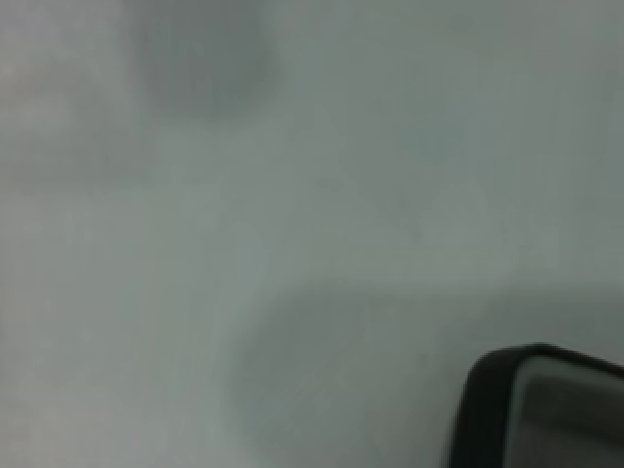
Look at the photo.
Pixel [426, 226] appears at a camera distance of 23.5 cm.
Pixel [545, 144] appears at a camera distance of 24.9 cm.
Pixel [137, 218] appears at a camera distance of 21.1 cm.
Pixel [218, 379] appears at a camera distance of 21.1 cm.
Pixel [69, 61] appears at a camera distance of 21.3 cm.
